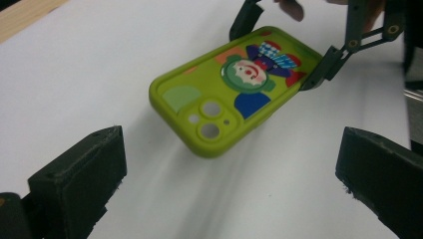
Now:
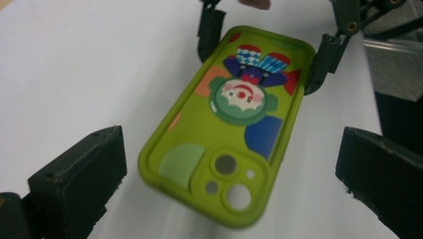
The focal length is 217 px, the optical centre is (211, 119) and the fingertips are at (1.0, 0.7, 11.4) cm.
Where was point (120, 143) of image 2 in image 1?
[215, 131]
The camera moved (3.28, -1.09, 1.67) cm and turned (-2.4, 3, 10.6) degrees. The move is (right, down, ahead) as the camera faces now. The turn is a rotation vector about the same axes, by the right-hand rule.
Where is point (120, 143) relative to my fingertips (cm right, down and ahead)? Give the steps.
Match in image 1: (215, 131)
Lens distortion: small
Corrected for the turn = (215, 131) rotated by (2.4, -3, -10.6) degrees = (205, 122)
Disparity in x = 205 − 120 = 85 px
Pixels from centre = 205 − 211 = -6 px
Depth = (focal length × move right − pixels from centre × move ahead) / disparity = (217 × 3.28 − (-6) × 1.67) / 85 = (711.76 − (-10.02)) / 85 = 721.78 / 85 = 8.5 cm
Right of the camera = (x − centre x) × depth / focal length = (120 − 211) × 8.5 / 217 = -3.6 cm
Down from the camera = (y − centre y) × depth / focal length = (143 − 119) × 8.5 / 217 = 0.9 cm
Offset = (right, down, depth) − fingertips = (-3.6, 0.9, 8.5) − (1.0, 0.7, 11.4) = (-4.6, 0.2, -2.9) cm
Is that point where the fingertips would close? maybe
